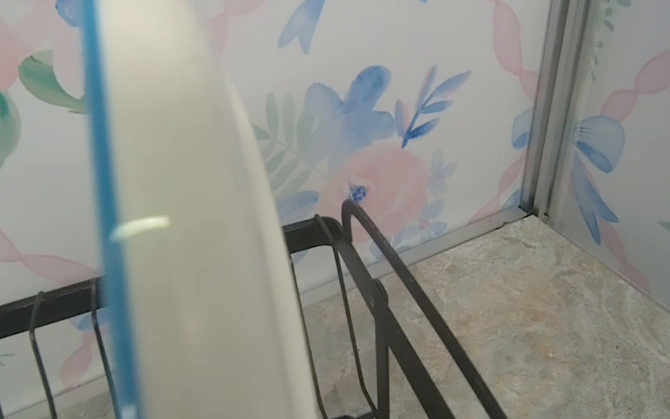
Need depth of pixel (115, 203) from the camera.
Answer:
0.067 m.
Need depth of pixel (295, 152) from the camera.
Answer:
0.488 m.
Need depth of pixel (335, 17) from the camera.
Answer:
0.437 m.
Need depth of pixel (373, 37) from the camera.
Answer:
0.465 m.
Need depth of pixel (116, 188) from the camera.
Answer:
0.068 m.
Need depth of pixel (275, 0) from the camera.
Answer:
0.404 m.
